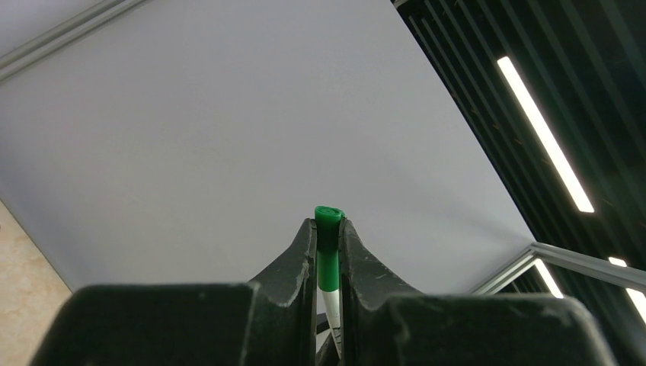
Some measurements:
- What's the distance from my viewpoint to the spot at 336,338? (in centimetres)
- Close to 19 centimetres.
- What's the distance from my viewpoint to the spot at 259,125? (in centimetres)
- Close to 76 centimetres.
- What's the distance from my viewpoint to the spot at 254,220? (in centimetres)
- Close to 76 centimetres.
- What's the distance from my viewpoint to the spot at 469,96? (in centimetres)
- Close to 273 centimetres.
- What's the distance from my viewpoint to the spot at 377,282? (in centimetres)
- Close to 8 centimetres.
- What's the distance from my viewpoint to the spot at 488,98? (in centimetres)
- Close to 254 centimetres.
